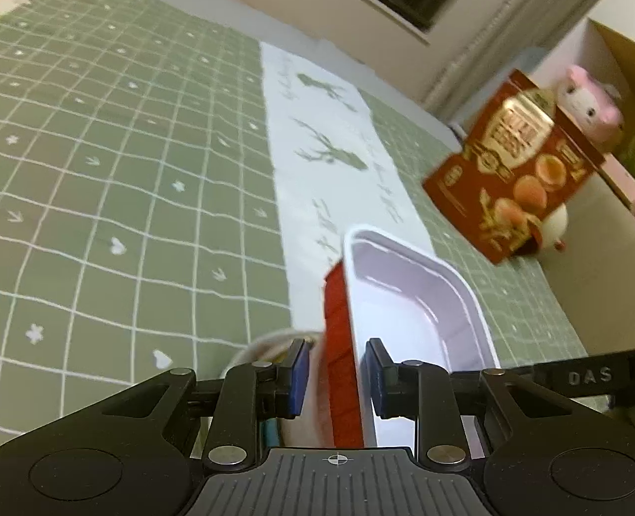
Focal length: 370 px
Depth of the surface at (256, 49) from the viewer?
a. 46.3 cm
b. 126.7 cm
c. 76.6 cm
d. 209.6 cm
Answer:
c
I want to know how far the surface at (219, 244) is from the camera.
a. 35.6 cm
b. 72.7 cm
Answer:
a
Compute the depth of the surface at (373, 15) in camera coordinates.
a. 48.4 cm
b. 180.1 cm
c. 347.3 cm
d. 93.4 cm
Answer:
b
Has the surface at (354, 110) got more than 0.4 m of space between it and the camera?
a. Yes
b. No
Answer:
a
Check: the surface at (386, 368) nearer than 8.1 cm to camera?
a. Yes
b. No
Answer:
b
